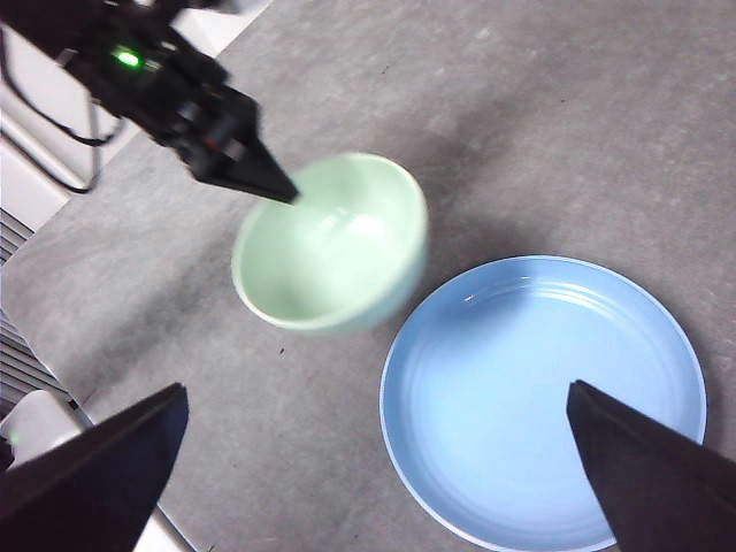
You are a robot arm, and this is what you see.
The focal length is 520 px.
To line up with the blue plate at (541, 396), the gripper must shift right.
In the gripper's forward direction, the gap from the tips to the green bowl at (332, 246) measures 289 mm.
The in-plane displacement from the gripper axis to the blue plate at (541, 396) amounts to 109 mm right and 130 mm down.
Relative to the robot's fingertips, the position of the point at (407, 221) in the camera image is higher.
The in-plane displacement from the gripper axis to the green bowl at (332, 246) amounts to 36 mm left and 57 mm down.
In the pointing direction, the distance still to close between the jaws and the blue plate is 191 mm.
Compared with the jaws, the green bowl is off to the left.
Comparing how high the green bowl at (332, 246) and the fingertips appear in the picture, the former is higher.
